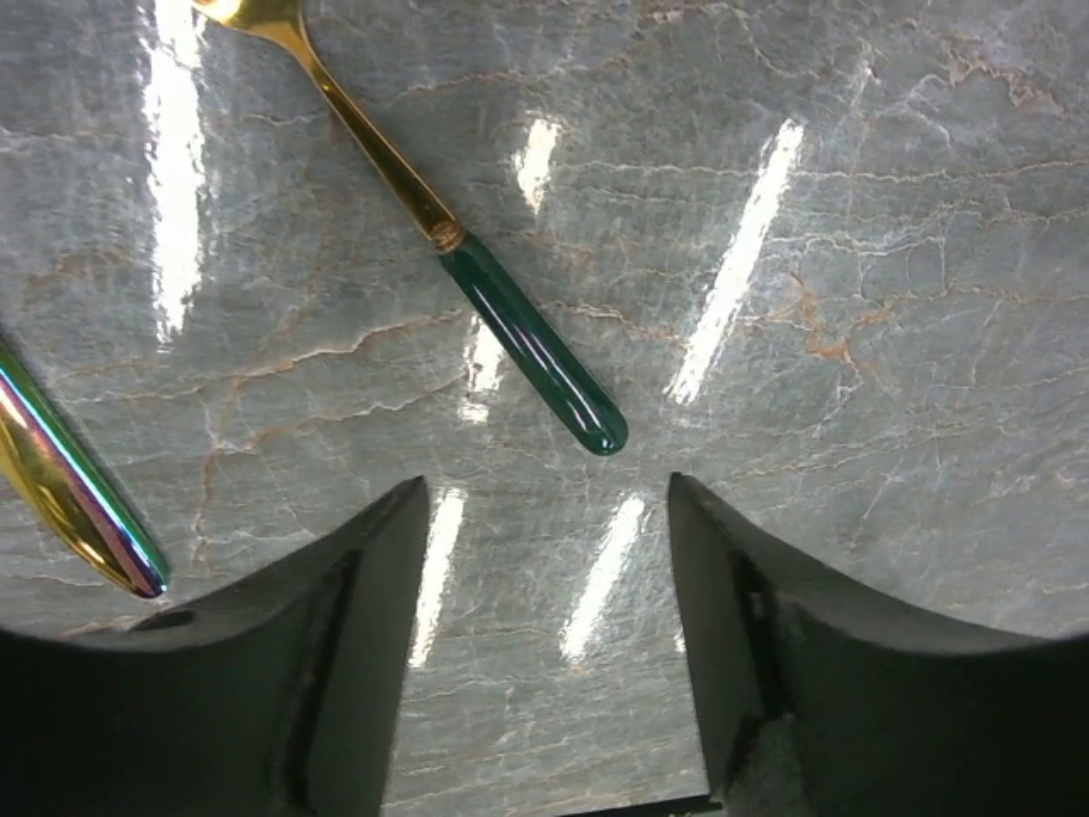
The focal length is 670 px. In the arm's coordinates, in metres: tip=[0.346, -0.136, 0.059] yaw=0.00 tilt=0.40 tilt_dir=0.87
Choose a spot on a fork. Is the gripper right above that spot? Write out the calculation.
Fork: at (513, 322)
Where the gripper would land: (502, 383)
Offset right in the image ≈ 0.002 m
Offset up in the image ≈ 0.022 m
Image right, in the arm's axes = (cos(yaw), sin(yaw)) = (cos(0.00), sin(0.00)) = (1.000, 0.000)
Image up, in the arm's axes = (-sin(yaw), cos(yaw)) = (0.000, 1.000)
Move = offset right · image right + offset up · image up = 0.002 · (1.000, 0.000) + 0.022 · (0.000, 1.000) = (0.002, 0.022) m
Goal = tip + move = (0.346, -0.136) + (0.002, 0.022) = (0.348, -0.114) m
Length of the move = √(0.002² + 0.022²) = 0.022 m
Lined up (within 0.02 m)? 0.022 ≥ 0.02, so no
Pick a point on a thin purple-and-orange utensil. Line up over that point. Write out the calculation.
Thin purple-and-orange utensil: at (67, 487)
Where the gripper would land: (502, 383)
Offset right in the image ≈ -0.115 m
Offset up in the image ≈ -0.011 m
Image right, in the arm's axes = (cos(yaw), sin(yaw)) = (cos(0.00), sin(0.00)) = (1.000, 0.000)
Image up, in the arm's axes = (-sin(yaw), cos(yaw)) = (0.000, 1.000)
Move = offset right · image right + offset up · image up = -0.115 · (1.000, 0.000) + (-0.011) · (0.000, 1.000) = (-0.115, -0.011) m
Goal = tip + move = (0.346, -0.136) + (-0.115, -0.011) = (0.231, -0.147) m
Length of the move = √((-0.115)² + (-0.011)²) = 0.116 m
Lined up to begin with (within 0.02 m)? 0.116 ≥ 0.02, so no
